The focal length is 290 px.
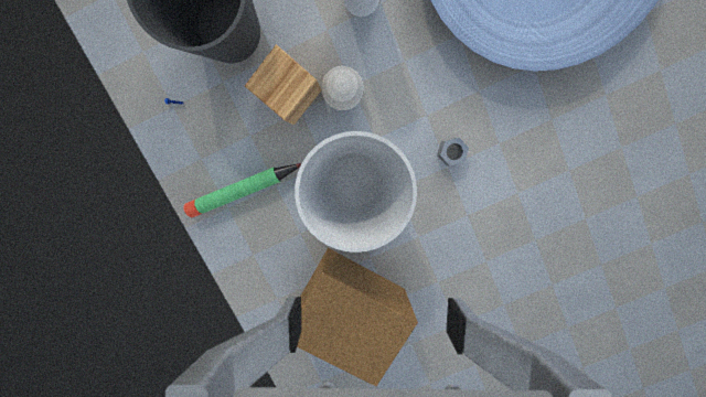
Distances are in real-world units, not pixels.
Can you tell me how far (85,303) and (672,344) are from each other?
5.865ft

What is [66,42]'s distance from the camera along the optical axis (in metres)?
1.082

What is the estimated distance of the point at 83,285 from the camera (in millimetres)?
1234

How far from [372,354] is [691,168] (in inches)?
15.36

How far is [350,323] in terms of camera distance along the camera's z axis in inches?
10.47

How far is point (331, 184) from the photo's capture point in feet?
1.018

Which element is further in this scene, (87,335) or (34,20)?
(87,335)

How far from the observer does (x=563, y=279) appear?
334 mm

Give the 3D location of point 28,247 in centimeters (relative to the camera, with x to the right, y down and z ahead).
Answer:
(-133.9, 20.2, 120.6)

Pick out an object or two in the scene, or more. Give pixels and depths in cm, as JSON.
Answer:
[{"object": "nut", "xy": [461, 151], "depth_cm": 30.0}, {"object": "box", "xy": [354, 318], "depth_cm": 26.5}, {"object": "block", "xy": [284, 85], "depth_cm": 25.5}, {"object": "ball", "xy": [342, 87], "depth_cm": 26.1}, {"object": "cup", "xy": [355, 191], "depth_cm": 31.2}, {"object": "marker", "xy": [238, 190], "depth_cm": 29.8}]

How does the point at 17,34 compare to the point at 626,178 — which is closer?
the point at 626,178

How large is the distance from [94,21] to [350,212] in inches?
12.34

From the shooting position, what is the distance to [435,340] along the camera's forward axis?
0.345 metres

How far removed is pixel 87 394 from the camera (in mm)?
1318

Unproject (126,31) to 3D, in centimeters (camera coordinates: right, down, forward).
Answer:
(-22.3, -16.5, 28.9)

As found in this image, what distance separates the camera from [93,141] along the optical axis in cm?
114.0

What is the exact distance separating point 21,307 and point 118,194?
67.7cm

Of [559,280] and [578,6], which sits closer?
[578,6]
